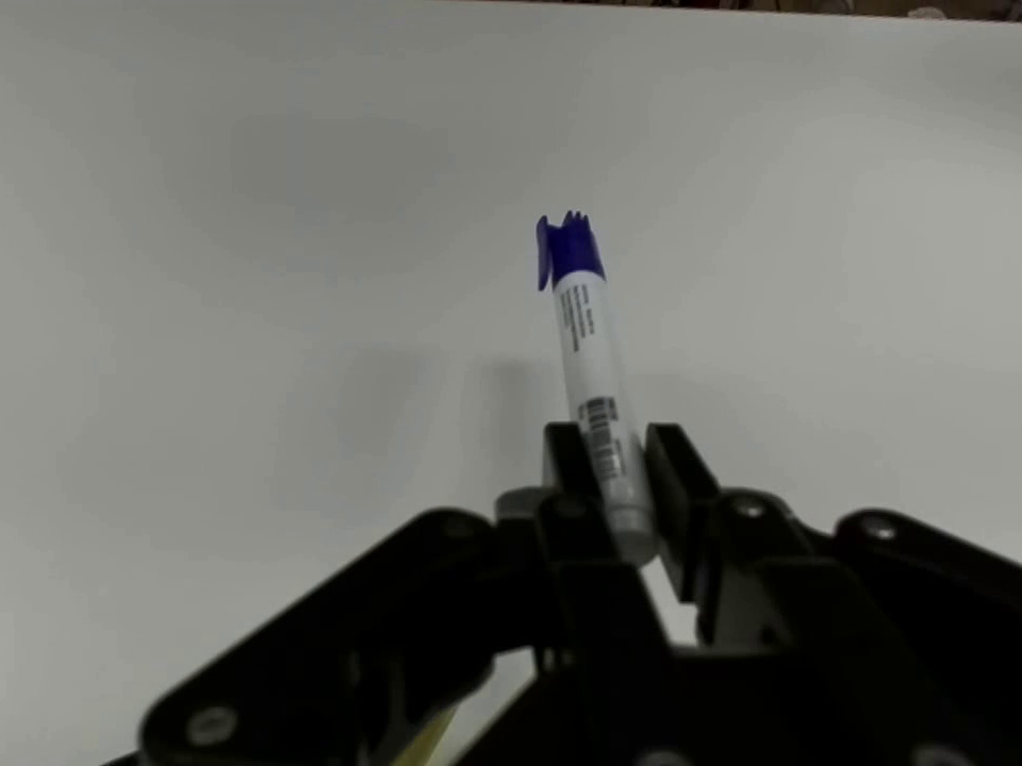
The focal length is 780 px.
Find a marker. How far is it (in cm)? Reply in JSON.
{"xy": [571, 262], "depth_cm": 21.0}
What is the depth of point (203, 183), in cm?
33.3
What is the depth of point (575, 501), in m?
0.128
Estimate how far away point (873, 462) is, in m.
0.287
